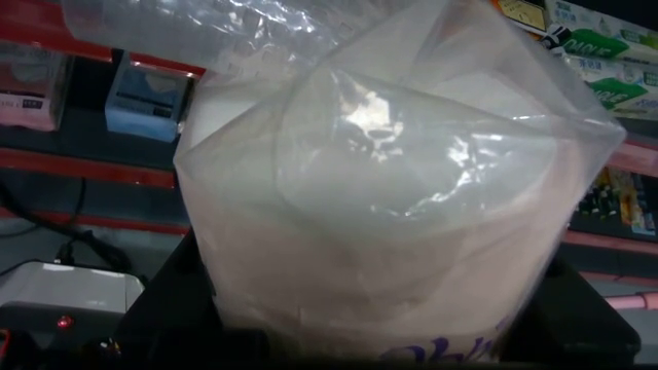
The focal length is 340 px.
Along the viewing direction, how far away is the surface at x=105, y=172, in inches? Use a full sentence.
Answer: In this image, the depth of the surface at x=105, y=172 is roughly 24.7 inches.
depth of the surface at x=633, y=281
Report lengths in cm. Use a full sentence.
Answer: The camera sees the surface at x=633, y=281 at a depth of 121.8 centimeters.
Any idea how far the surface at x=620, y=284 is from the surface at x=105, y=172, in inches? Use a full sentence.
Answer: The estimated distance from the surface at x=105, y=172 to the surface at x=620, y=284 is 65.1 inches.
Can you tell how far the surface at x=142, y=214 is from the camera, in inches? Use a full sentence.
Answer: The distance between the lens and the surface at x=142, y=214 is 37.5 inches.
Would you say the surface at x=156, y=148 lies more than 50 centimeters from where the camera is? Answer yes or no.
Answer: yes
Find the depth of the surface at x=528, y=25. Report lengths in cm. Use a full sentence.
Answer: The depth of the surface at x=528, y=25 is 32.7 centimeters.
